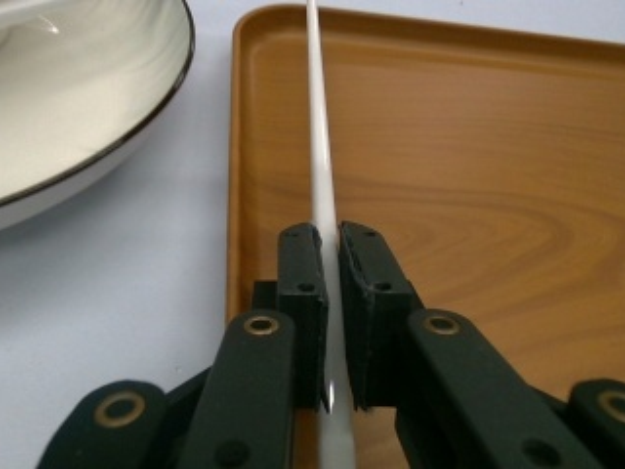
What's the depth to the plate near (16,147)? Depth: 125 mm.
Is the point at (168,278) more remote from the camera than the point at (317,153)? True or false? false
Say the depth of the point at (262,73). Looks like 180 mm.
